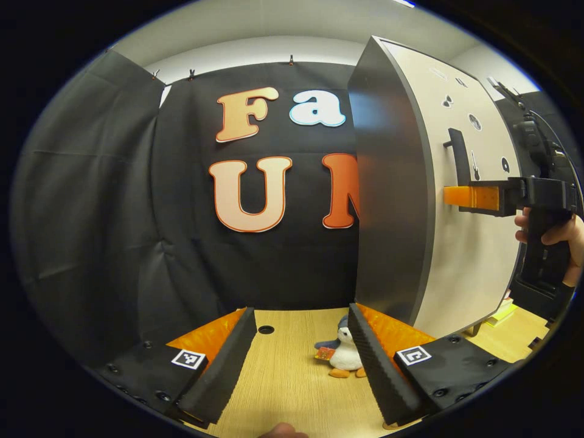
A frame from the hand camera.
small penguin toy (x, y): <342, 359>
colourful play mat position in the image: No colourful play mat visible
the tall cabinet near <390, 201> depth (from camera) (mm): 370
